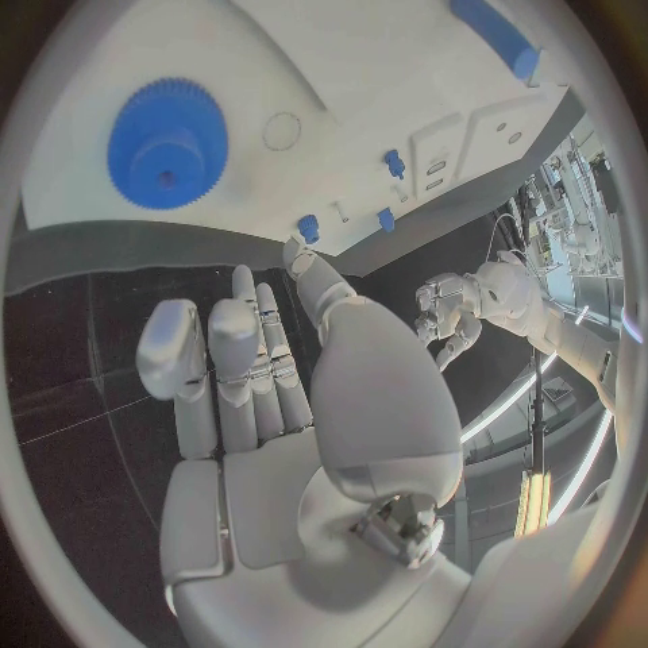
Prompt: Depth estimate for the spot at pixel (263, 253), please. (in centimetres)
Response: 23.3 cm, roughly.

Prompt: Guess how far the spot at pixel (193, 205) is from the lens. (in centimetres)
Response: I'd estimate 10.4 cm.

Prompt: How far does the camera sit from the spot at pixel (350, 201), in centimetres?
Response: About 19.1 cm from the camera.

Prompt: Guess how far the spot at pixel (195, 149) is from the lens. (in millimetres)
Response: It's about 55 mm away.

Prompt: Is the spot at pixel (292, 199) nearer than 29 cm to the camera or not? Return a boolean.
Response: true

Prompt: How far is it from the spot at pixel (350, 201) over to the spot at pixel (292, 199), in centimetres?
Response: roughly 7.5 cm

